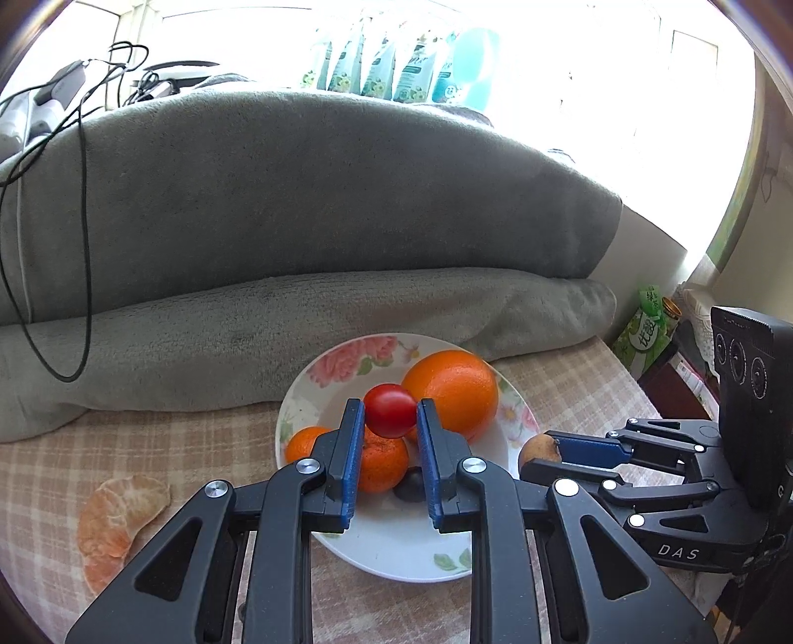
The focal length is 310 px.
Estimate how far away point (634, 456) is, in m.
0.12
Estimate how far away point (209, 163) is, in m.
0.13
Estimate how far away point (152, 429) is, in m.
0.16
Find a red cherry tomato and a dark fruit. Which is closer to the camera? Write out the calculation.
Red cherry tomato: at (389, 405), depth ~ 12.3 cm
Dark fruit: at (409, 490), depth ~ 16.4 cm
Comparison: 12.3 < 16.4
Closer: red cherry tomato
